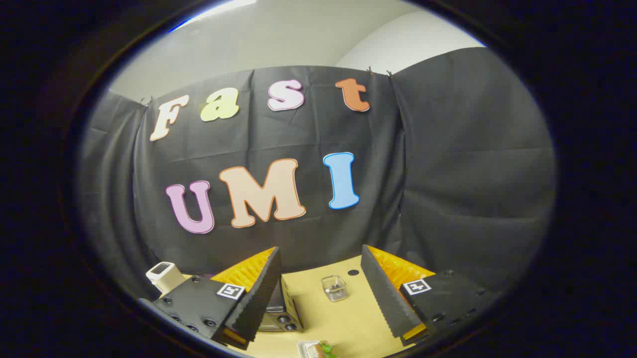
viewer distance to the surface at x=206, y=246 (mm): 629
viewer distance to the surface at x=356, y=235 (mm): 848
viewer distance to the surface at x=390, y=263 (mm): 103
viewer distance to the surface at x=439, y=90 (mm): 560
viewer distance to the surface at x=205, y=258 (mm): 622
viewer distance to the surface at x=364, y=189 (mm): 869
